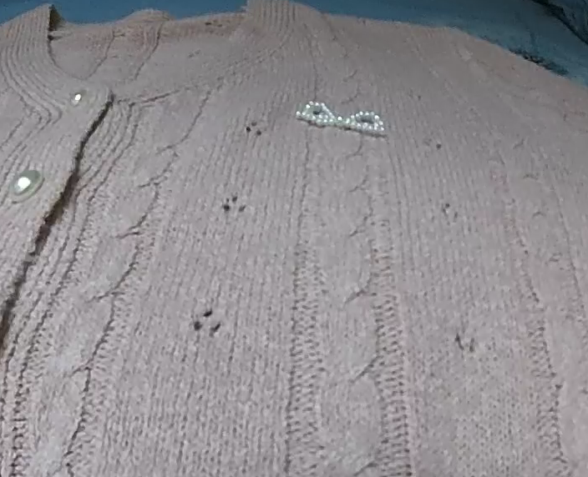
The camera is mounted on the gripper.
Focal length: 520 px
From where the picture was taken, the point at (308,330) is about 4.8 inches away.
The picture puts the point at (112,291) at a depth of 5.0 inches.
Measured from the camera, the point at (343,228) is 6.1 inches away.
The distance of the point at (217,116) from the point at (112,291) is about 3.9 inches.
